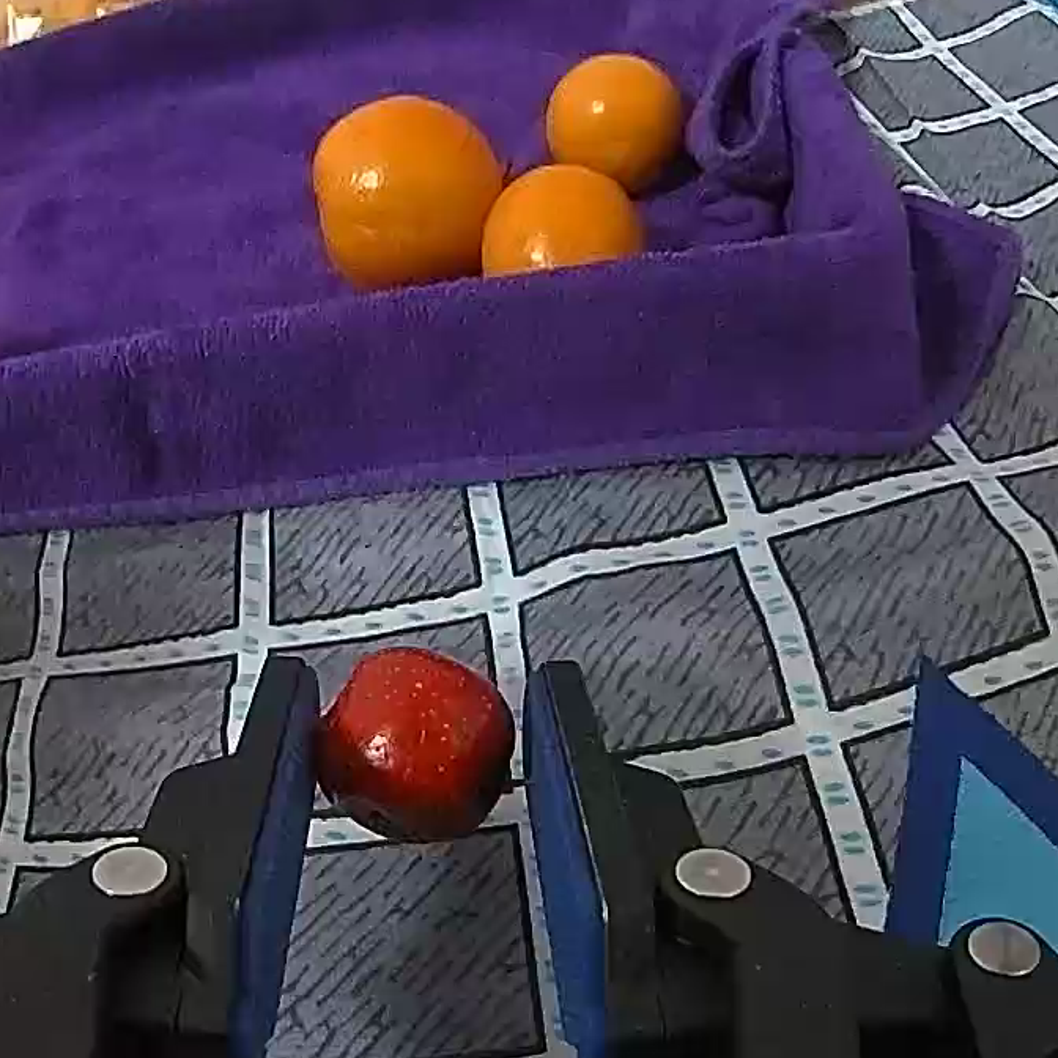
Q: Does the small red apple have a width larger than 0.39 inches?
A: Yes
Q: If you measured from the camera, would the big orange at (406,177) or the small red apple be closer?
A: small red apple
